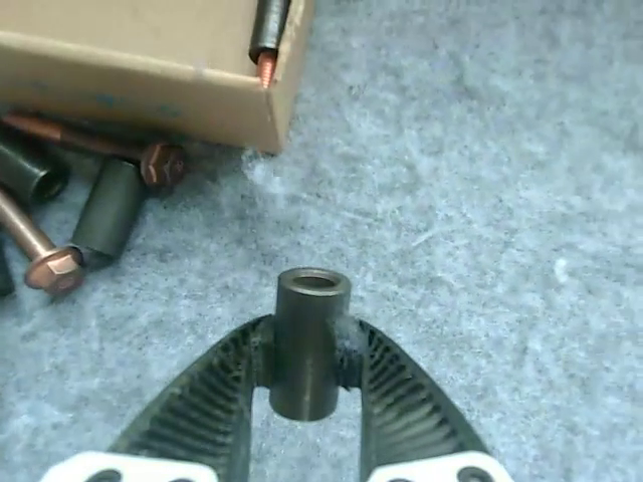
Of point (124, 132) and point (142, 457), the more remote from the camera is point (124, 132).
Point (353, 347) has a depth from the camera of 11 centimetres.
A straight line from point (499, 53) to point (142, 457) would be 19 centimetres long.
From the viewpoint of this photo, point (363, 295) is 17 centimetres away.
By my estimate, point (499, 53) is 19 centimetres from the camera.
A straight line from point (573, 118) to point (353, 347) would be 15 centimetres long.
